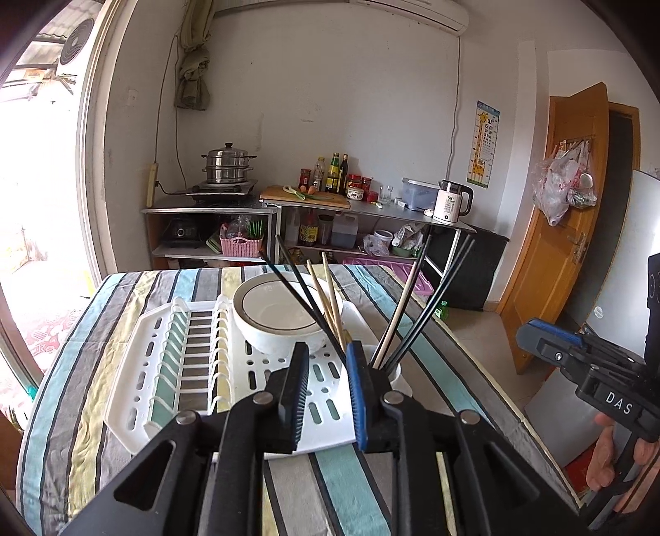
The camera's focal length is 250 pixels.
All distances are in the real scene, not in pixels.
If I drew a straight line from point (226, 134) to point (507, 239), how long would it be? Round it. Write numbers in words. Answer: Two hundred seventeen centimetres.
Which is closest to the camera between point (155, 309) and point (419, 95)? Answer: Point (155, 309).
Point (155, 309) to point (434, 258), how far? Round it. Write numbers in words. Answer: One hundred sixty-four centimetres.
How far is point (226, 134) from me, looking through this camera? Round it. Write numbers in words. Answer: One hundred thirty-one centimetres.
